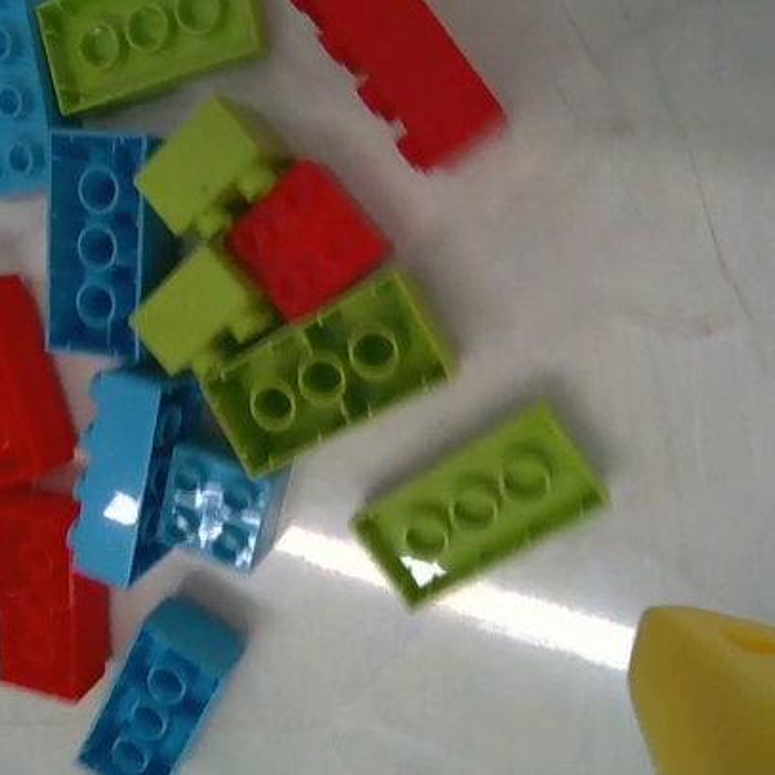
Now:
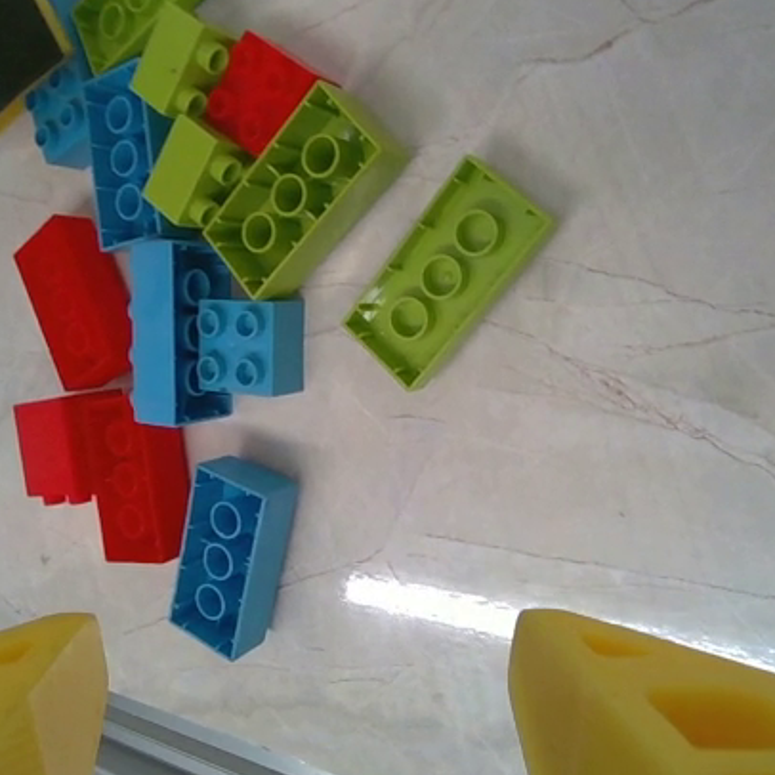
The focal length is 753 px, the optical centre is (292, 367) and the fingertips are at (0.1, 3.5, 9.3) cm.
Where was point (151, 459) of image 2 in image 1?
[78, 590]
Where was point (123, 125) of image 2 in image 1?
[103, 206]
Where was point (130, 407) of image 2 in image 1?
[66, 545]
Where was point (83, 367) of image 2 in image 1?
out of view
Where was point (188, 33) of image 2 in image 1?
[232, 149]
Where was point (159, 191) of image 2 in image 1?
[154, 329]
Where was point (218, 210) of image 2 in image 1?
[225, 367]
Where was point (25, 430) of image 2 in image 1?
out of view
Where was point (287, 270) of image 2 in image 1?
[301, 457]
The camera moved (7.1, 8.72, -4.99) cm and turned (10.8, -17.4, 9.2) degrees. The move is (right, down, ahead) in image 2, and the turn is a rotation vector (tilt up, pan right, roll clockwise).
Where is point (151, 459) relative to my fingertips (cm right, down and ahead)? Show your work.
In image 1: (78, 590)
Lens distortion: small
With the camera's turn undone = (78, 590) rotated by (-10.8, 17.4, -9.2) degrees = (356, 761)
Shift in y = 761 - 459 = 302 px
Pixels from centre = 761 - 367 = 394 px
Depth = (focal length * move down - pixels from centre * move ahead) / shift = (753 * 8.72 - 394 * (-4.99)) / 302 = (6566.16 - (-1966.06)) / 302 = 8532.22 / 302 = 28.3 cm
Right of the camera = (x - centre x) * depth / focal length = (151 - 292) * 28.3 / 753 = -5.3 cm
Down from the camera = (y - centre y) * depth / focal length = (459 - 367) * 28.3 / 753 = 3.5 cm
From the fingertips = (right, down, depth) - fingertips = (-5.3, 3.5, 28.3) - (0.1, 3.5, 9.3) = (-5.4, 0.0, 19.0) cm
Is that point where the fingertips would close? no
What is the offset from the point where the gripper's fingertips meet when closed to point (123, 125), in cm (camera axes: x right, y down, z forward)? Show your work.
In image 1: (103, 206)
Lens distortion: small
With the camera's turn undone = (103, 206) rotated by (-10.8, 17.4, -9.2) degrees = (326, 366)
Shift in y = 366 - 125 = 241 px
Pixels from centre = 366 - 367 = -1 px
Depth = (focal length * move down - pixels from centre * move ahead) / shift = (753 * 8.72 - (-1) * (-4.99)) / 241 = (6566.16 - 4.99) / 241 = 6561.17 / 241 = 27.2 cm
Right of the camera = (x - centre x) * depth / focal length = (123 - 292) * 27.2 / 753 = -6.1 cm
Down from the camera = (y - centre y) * depth / focal length = (125 - 367) * 27.2 / 753 = -8.7 cm
From the fingertips = (right, down, depth) - fingertips = (-6.1, -8.7, 27.2) - (0.1, 3.5, 9.3) = (-6.2, -12.2, 17.9) cm
Is that point where the fingertips would close? no
